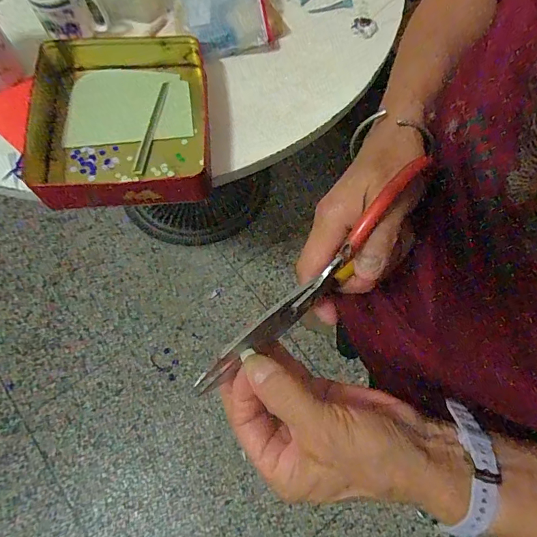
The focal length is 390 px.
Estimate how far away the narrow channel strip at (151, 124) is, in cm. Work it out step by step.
Edge pixels: (166, 80), (136, 176)
True span ≈ 15.9 cm
Span in pixels = √((166 − 136)² + (176 − 80)²) = 101 px
Depth = focal length × true span / span in pixels = 390 × 15.9 / 101 = 61.4 cm
